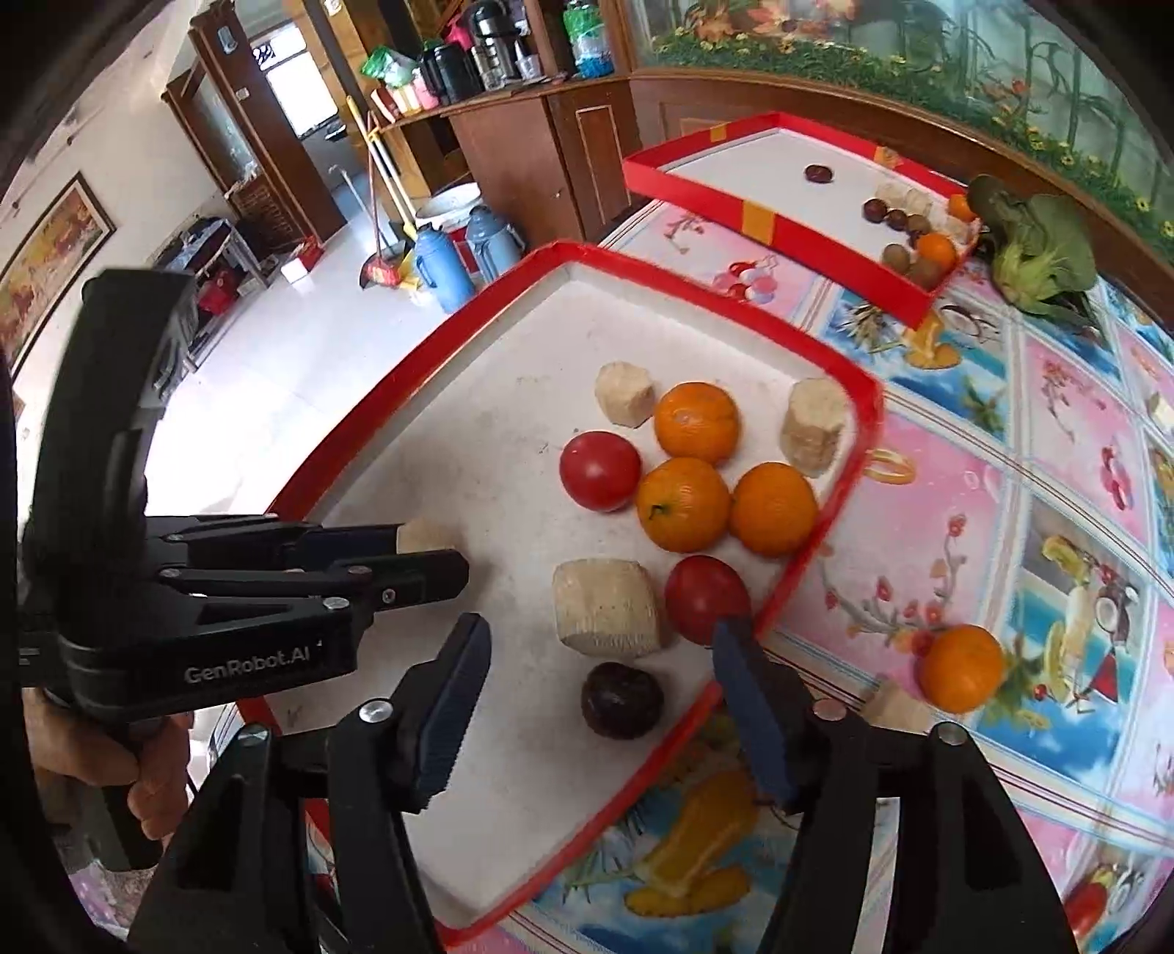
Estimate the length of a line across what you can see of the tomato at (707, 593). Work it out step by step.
True size ≈ 2.9 cm
Opposite edges: (670, 622), (736, 572)
Size in the image = √((736 - 670)² + (622 - 572)²) = 83 px
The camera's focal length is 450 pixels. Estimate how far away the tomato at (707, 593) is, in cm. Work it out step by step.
Depth = focal length · true size / size in the image = 450 · 2.9 / 83 = 15.7 cm
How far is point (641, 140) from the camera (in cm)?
102.3
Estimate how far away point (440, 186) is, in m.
1.529
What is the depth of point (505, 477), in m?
0.205
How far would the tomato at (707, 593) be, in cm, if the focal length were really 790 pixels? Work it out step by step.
Depth = focal length · true size / size in the image = 790 · 2.9 / 83 = 27.6 cm
